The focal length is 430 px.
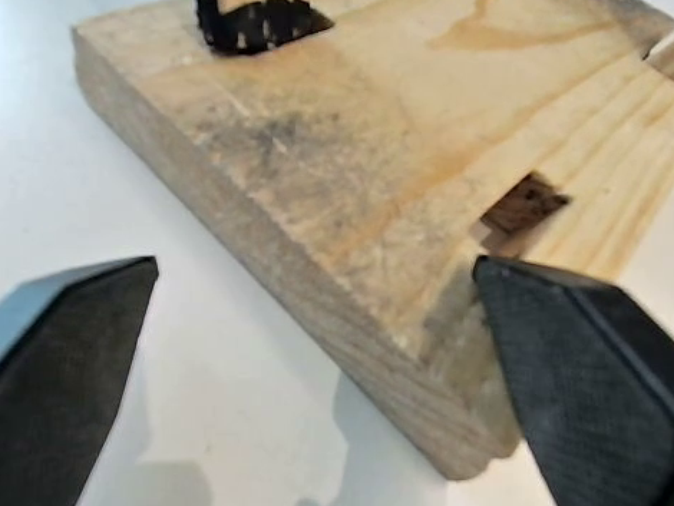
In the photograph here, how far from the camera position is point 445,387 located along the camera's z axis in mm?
91

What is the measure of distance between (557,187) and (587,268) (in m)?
0.026

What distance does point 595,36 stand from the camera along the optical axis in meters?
0.191

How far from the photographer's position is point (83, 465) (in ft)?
0.226

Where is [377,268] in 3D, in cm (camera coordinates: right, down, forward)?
(0.9, 0.4, 10.1)

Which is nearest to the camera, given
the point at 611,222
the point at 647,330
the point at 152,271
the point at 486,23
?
the point at 647,330

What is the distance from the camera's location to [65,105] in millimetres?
136

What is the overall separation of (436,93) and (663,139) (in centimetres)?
8.3

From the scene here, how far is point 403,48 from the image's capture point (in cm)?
15.4

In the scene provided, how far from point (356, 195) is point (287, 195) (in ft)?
0.058

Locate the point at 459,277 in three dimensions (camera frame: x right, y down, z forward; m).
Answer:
(0.029, 0.006, 0.106)

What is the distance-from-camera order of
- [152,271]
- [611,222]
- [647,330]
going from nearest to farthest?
[647,330] → [152,271] → [611,222]

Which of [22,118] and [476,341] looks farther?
[22,118]

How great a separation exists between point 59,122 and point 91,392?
0.331 feet

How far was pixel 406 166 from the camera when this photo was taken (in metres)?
0.121

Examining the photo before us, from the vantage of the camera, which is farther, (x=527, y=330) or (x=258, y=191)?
(x=258, y=191)

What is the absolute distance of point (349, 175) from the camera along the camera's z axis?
114mm

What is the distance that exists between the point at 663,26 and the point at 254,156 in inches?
8.47

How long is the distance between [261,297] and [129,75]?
73 millimetres

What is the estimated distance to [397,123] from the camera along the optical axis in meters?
0.129

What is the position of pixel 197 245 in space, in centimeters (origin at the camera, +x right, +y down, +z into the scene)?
(-4.0, -0.2, 12.2)

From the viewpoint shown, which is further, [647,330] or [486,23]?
[486,23]

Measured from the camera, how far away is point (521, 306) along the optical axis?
82 mm
